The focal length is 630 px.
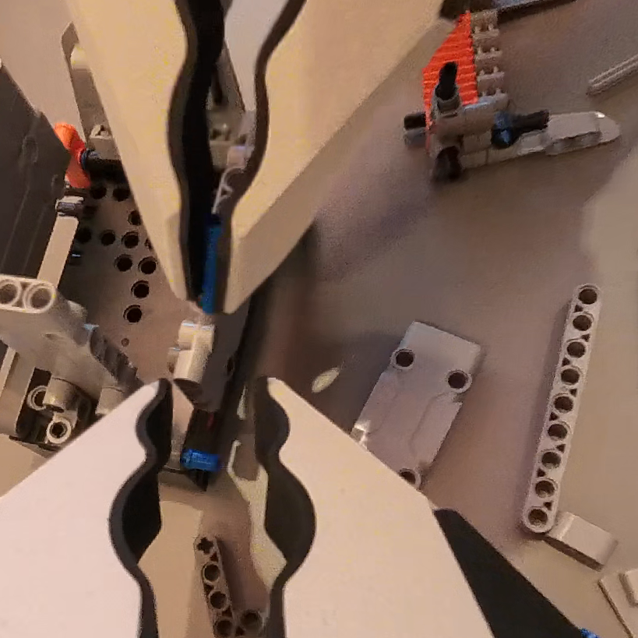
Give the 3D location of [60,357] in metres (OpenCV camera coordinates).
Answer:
(-0.062, 0.009, 0.142)

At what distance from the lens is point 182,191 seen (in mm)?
116

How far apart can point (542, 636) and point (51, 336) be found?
0.107 meters

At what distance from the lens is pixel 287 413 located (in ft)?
0.382

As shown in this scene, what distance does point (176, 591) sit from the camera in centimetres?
17.3

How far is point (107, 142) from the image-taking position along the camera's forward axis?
0.616ft

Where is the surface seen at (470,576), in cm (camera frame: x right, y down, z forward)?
(1.9, 3.4, 8.2)

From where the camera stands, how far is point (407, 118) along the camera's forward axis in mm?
227

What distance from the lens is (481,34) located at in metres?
0.234

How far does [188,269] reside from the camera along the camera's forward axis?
12.8cm

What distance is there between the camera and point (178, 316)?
178 mm

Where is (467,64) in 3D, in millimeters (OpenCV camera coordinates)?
(43, -76, 232)

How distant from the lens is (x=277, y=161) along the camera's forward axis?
11.2 cm
